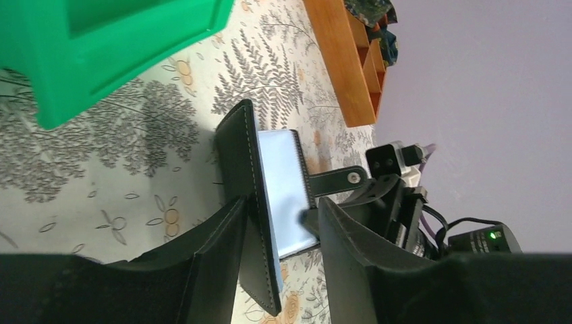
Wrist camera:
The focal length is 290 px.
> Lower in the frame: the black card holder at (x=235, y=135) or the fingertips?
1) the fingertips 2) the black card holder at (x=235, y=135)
1
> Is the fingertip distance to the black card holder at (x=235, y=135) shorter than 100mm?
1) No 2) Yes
2
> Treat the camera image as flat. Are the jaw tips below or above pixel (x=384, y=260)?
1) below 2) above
2
